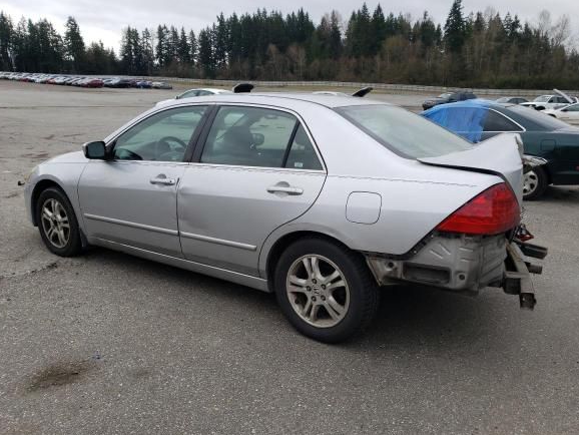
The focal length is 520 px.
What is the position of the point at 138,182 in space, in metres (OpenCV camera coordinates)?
(-1.19, -0.27, 4.12)

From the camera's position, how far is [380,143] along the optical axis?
3.23 m

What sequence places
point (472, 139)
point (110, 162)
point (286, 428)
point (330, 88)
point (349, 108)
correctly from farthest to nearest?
point (330, 88) → point (472, 139) → point (110, 162) → point (349, 108) → point (286, 428)

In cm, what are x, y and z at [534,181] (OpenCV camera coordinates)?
(381, -55, 805)

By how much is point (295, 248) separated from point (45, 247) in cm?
314

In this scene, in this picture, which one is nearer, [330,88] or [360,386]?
[360,386]

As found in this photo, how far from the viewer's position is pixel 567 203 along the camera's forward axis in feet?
26.0

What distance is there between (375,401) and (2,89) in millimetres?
61888

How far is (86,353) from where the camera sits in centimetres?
323

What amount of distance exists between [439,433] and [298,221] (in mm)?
1424

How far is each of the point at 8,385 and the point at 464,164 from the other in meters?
2.84

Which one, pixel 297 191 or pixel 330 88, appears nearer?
pixel 297 191

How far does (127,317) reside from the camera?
373cm

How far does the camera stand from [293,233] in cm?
332

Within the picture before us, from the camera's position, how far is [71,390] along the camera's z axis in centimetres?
284

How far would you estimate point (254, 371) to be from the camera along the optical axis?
10.0 feet

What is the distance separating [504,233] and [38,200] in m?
4.20

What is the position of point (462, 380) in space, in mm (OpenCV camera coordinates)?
(996, 938, 2976)

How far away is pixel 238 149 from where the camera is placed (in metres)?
3.72

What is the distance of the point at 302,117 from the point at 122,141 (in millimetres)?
1770

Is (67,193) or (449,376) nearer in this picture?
(449,376)

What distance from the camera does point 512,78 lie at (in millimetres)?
75016

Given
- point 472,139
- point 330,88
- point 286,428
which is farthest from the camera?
point 330,88
